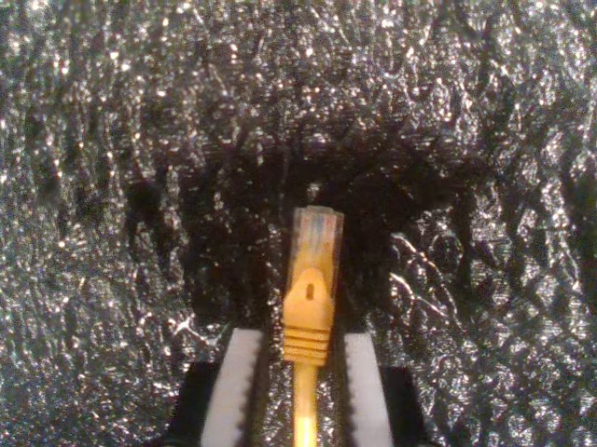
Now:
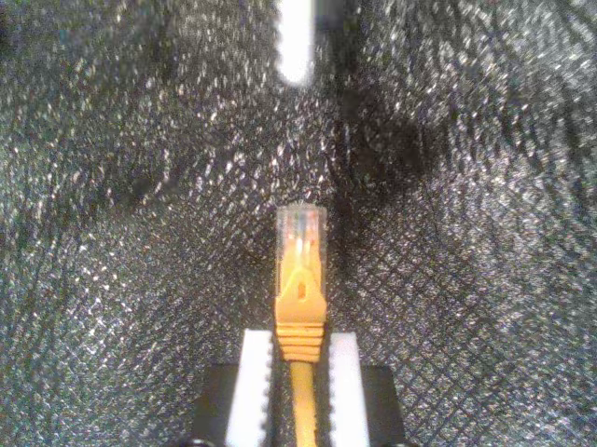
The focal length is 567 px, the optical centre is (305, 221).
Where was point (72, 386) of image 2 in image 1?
out of view
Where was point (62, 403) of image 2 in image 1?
out of view
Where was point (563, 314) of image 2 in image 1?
out of view
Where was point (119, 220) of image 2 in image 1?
out of view
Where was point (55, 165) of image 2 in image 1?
out of view
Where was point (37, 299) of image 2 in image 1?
out of view
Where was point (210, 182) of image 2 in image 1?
out of view
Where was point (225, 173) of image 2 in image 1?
out of view
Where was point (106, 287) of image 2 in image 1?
out of view
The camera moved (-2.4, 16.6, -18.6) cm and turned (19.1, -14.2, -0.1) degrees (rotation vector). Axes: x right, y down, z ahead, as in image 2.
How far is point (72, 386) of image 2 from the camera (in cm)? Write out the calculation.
Same point in image 1: out of view, so can't triangulate
Estimated depth ≈ 34.9 cm
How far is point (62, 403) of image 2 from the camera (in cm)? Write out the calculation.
Same point in image 1: out of view, so can't triangulate
Estimated depth ≈ 35.0 cm
